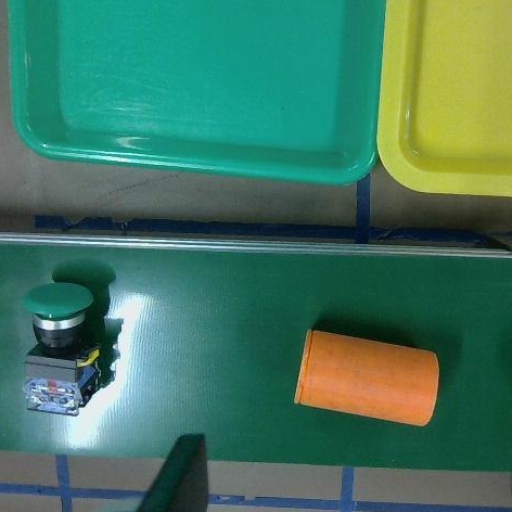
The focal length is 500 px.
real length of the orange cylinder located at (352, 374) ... 8 cm
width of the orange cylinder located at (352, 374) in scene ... 4 cm
